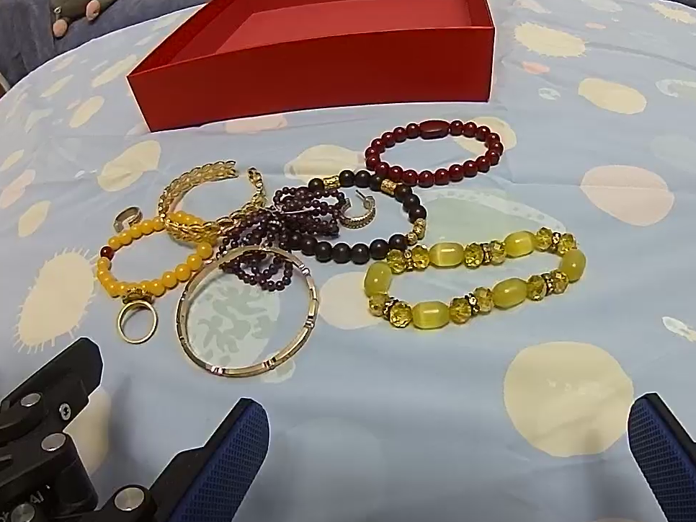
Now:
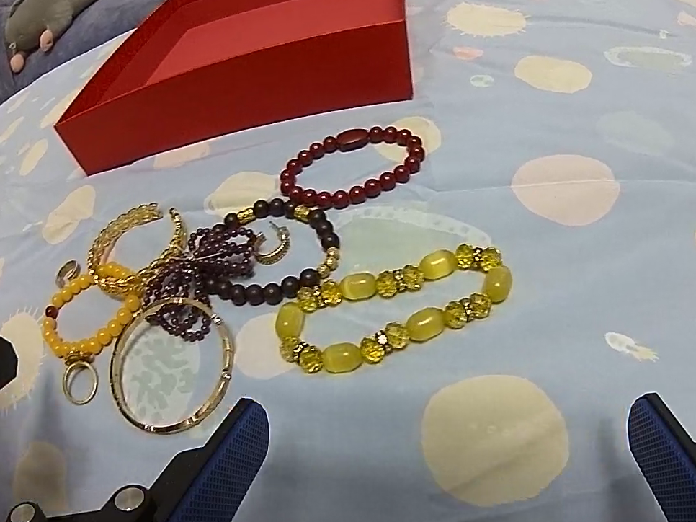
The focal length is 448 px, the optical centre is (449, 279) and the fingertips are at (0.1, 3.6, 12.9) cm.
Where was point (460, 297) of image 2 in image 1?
[542, 272]
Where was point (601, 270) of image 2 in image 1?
[659, 264]
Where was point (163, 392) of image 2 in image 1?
[235, 337]
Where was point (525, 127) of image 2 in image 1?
[589, 138]
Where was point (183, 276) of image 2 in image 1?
[269, 227]
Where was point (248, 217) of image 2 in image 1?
[333, 184]
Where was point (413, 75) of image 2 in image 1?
[491, 80]
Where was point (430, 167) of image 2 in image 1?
[507, 162]
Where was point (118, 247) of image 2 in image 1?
[187, 199]
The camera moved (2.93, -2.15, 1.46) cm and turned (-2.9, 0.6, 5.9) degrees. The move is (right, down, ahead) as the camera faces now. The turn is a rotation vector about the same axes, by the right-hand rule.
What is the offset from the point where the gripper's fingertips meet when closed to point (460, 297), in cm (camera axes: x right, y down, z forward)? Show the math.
In image 1: (542, 272)
Lens distortion: small
With the camera's turn undone = (542, 272) rotated by (2.9, -0.6, -5.9) degrees = (535, 240)
Disparity in x = 535 − 460 = 75 px
Pixels from centre = 535 − 449 = 86 px
Depth = (focal length × move right − pixels from centre × move ahead) ÷ disparity = (448 × 2.93 − 86 × 1.46) ÷ 75 = (1312.64 − 125.56) ÷ 75 = 1187.08 ÷ 75 = 15.8 cm
Right of the camera = (x − centre x) × depth ÷ focal length = (460 − 449) × 15.8 ÷ 448 = 0.4 cm
Down from the camera = (y − centre y) × depth ÷ focal length = (297 − 279) × 15.8 ÷ 448 = 0.6 cm
From the fingertips = (right, down, depth) − fingertips = (0.4, 0.6, 15.8) − (0.1, 3.6, 12.9) = (0.3, -3.0, 2.9) cm
Between the fingers? no
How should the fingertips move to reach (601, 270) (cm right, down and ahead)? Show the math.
In image 1: (659, 264)
Lens distortion: large, but it has little effect on this depth
With the camera's turn undone = (659, 264) rotated by (2.9, -0.6, -5.9) degrees = (650, 220)
Disparity in y = 220 − 270 = -50 px
Pixels from centre = 220 − 279 = -59 px
Depth = (focal length × move down − pixels from centre × move ahead) ÷ disparity = (448 × (-2.15) − (-59) × 1.46) ÷ (-50) = (-963.2 − (-86.14)) ÷ (-50) = -877.06 ÷ (-50) = 17.5 cm
Right of the camera ≈ 6.2 cm
Down from the camera ≈ -0.4 cm
From the fingertips = (right, down, depth) − fingertips = (6.2, -0.4, 17.5) − (0.1, 3.6, 12.9) = (6.1, -4.0, 4.6) cm
Between the fingers? no
